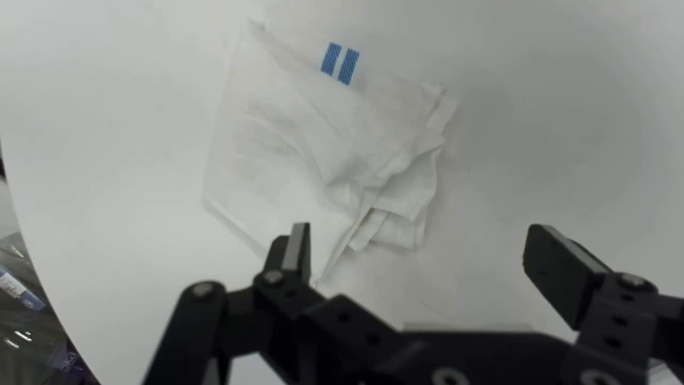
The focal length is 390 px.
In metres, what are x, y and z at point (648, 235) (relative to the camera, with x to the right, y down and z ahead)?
(0.237, 0.033, 0.303)

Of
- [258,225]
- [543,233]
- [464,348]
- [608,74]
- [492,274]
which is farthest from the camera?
[258,225]

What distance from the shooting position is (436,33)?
0.29m

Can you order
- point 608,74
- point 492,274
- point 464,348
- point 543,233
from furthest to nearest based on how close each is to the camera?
point 492,274
point 608,74
point 543,233
point 464,348

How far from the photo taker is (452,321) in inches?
14.14

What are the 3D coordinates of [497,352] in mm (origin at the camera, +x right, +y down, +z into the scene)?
(36, 37, 90)

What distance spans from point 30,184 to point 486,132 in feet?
1.49

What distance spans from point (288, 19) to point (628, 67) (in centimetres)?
24.8

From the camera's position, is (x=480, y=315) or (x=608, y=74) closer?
(x=608, y=74)

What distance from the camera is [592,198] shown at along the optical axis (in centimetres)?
30.4

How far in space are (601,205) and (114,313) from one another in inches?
19.64

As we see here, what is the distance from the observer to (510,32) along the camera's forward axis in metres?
0.28

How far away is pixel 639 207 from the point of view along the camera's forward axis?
0.980 feet

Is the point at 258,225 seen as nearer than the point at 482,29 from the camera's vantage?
No

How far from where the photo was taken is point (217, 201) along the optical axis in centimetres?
37.2

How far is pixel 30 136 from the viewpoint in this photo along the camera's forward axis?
15.38 inches

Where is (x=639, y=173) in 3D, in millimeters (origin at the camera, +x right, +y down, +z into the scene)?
(222, -14, 292)

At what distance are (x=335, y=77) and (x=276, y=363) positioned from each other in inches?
9.66

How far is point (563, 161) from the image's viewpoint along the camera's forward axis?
0.30m

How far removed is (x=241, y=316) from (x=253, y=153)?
0.832ft

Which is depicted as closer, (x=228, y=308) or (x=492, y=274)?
(x=228, y=308)

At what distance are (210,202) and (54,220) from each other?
0.19 m

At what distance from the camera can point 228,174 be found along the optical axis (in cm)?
36.0
